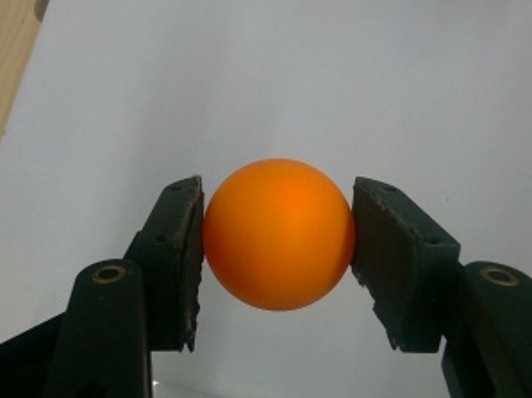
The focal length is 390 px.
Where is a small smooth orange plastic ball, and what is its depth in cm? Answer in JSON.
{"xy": [277, 223], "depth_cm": 7.7}
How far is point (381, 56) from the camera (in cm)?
30.4
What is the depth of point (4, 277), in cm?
31.8
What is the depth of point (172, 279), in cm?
7.2
